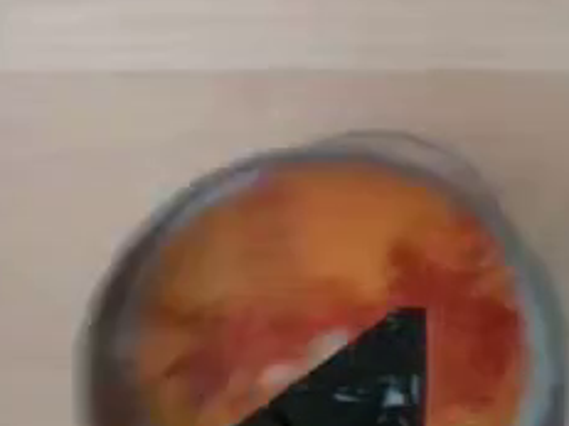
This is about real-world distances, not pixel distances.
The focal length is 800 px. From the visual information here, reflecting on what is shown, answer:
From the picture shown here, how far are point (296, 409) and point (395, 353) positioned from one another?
0.02 metres

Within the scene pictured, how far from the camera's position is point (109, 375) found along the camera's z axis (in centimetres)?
13.9

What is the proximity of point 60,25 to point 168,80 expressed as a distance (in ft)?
0.10

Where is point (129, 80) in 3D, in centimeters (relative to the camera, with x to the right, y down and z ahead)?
(-3.9, -3.5, 22.2)

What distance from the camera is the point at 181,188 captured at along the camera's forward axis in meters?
0.22

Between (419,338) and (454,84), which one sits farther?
(454,84)

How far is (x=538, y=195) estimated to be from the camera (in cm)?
20.4

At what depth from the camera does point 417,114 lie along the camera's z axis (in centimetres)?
20.9

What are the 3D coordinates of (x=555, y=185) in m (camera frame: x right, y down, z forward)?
(0.072, -0.007, 0.203)

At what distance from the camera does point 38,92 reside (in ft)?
0.74

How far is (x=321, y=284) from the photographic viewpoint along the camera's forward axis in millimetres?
126

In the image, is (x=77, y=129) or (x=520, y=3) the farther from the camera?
(x=77, y=129)

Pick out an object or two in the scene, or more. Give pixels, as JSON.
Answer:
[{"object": "orange-topped jar", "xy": [323, 341]}]

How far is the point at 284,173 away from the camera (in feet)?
0.44

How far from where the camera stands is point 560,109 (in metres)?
0.20

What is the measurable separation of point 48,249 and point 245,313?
117 millimetres

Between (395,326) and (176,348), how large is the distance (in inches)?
1.83
